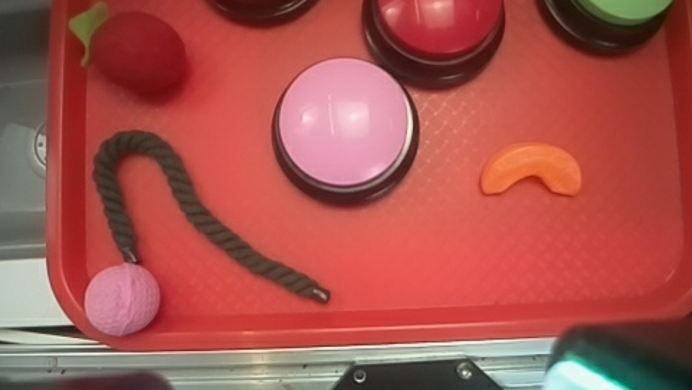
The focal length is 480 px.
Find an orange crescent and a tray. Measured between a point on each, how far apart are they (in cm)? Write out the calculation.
Orange crescent: pixel (531, 171), depth ≈ 28.5 cm
Tray: pixel (626, 282), depth ≈ 29.4 cm
Difference in the image plane ≈ 9.4 cm
Depth difference = 29.4 − 28.5 = 0.9 cm
Distance = √(difference in the image plane² + depth difference²) = √(9.4² + 0.9²) = 9.4 cm
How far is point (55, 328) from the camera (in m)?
0.288
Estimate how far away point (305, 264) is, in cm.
29.1
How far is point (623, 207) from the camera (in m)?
0.297
